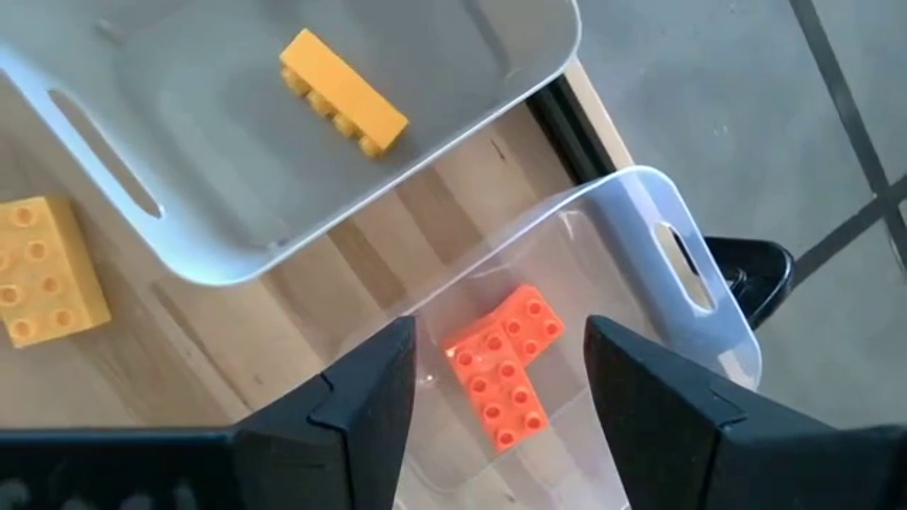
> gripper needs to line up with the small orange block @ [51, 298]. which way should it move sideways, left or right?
left
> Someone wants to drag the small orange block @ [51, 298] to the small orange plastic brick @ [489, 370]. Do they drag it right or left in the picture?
right
